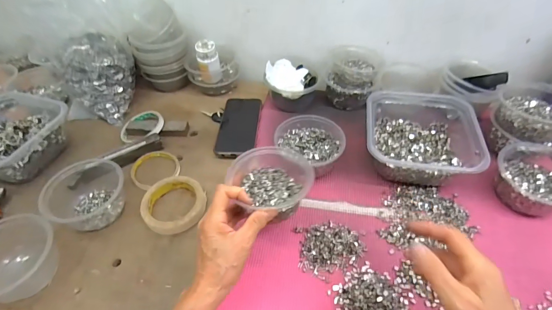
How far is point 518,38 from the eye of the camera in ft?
1.92

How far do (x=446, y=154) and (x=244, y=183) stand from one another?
35.0 centimetres

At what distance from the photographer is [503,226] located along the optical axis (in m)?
0.46

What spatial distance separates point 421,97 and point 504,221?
0.25 meters

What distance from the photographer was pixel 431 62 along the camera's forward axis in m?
0.64

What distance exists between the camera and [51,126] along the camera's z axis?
562 mm

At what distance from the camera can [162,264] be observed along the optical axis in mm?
449

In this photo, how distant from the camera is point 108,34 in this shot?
2.218ft

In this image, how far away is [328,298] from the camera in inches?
15.79

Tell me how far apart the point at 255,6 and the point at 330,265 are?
529mm

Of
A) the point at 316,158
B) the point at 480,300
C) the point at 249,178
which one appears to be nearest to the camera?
the point at 480,300

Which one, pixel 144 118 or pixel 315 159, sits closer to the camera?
pixel 315 159

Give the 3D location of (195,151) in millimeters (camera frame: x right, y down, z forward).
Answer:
(-154, -6, 601)

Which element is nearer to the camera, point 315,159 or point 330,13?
point 315,159

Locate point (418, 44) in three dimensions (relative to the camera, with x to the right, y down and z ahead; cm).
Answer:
(28.6, -22.1, 62.8)

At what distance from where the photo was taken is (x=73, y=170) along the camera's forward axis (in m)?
0.52

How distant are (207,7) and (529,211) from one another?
0.68 metres

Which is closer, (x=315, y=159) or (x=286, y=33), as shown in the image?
(x=315, y=159)

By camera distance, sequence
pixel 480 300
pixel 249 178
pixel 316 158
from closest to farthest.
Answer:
pixel 480 300 → pixel 249 178 → pixel 316 158

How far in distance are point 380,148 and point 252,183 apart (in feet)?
0.80

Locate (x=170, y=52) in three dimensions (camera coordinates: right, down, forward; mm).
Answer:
(-230, -224, 683)

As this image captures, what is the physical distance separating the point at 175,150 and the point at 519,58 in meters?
0.68

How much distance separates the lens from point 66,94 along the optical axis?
0.72m
